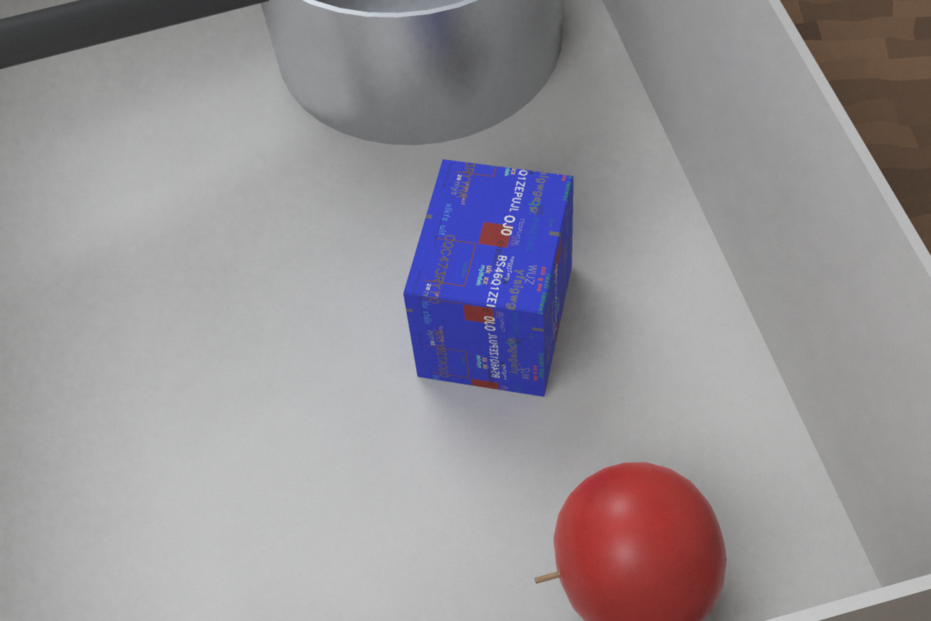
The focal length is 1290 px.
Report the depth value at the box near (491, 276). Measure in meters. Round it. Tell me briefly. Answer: About 0.56 m.
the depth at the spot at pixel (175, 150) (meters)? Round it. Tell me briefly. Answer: That's 0.70 m.
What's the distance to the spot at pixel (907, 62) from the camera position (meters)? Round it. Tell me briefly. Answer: The camera is 0.71 m from the spot at pixel (907, 62).
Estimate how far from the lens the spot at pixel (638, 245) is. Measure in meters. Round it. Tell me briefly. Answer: 0.65 m from the camera.
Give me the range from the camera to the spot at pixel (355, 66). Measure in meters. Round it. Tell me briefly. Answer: The spot at pixel (355, 66) sits about 0.65 m away.
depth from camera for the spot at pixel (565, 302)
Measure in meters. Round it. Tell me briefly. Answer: Its depth is about 0.63 m.
